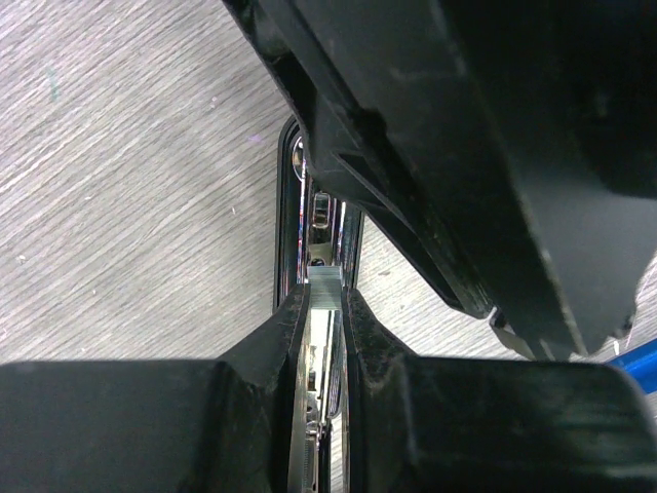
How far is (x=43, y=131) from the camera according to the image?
174 millimetres

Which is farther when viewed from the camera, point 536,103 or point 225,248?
point 225,248

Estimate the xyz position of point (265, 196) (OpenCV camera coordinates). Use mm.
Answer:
(-29, -24, 186)

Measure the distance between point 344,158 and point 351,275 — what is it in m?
0.097

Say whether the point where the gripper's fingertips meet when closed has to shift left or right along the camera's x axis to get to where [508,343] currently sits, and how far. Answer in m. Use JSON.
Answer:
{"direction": "right", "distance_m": 0.031}

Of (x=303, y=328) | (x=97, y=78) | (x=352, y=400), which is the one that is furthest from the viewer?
(x=97, y=78)

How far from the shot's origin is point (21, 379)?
0.109 ft

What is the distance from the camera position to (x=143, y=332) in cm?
20.1

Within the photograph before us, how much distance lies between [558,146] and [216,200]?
169 millimetres

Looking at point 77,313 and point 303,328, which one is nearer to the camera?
point 303,328

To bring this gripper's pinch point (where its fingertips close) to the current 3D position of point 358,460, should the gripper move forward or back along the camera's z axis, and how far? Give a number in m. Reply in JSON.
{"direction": "back", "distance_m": 0.082}

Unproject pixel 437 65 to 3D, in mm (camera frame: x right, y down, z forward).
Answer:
(7, -12, 27)

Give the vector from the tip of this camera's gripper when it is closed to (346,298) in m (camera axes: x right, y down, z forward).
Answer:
(0.008, -0.001, -0.021)

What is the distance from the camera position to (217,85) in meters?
0.172

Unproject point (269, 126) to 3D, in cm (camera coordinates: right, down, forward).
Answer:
(-2.6, -5.4, 17.8)

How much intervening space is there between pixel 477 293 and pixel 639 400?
0.041 metres

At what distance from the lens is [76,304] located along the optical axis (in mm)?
196

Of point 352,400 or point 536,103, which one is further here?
point 352,400

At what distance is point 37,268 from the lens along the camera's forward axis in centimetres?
19.0

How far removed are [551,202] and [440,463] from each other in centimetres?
2.4

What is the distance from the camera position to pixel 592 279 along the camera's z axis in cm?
4.4

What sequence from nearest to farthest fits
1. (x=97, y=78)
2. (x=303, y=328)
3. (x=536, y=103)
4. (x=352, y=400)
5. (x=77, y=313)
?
(x=536, y=103) < (x=352, y=400) < (x=303, y=328) < (x=97, y=78) < (x=77, y=313)

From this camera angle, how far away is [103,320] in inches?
7.83

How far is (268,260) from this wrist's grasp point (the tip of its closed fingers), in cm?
5.4

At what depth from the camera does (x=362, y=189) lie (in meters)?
0.113

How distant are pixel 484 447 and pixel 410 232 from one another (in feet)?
0.239
